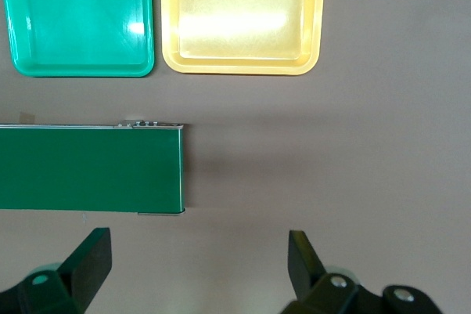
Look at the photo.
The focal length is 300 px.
- You're looking through the wrist camera. How would you move to aim straight at the yellow tray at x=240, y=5? Use m.
- 0.045 metres right, then 0.226 metres up
- How far forward, along the gripper's axis, is the yellow tray from the tips of the jaws? Use m.
- 0.386 metres
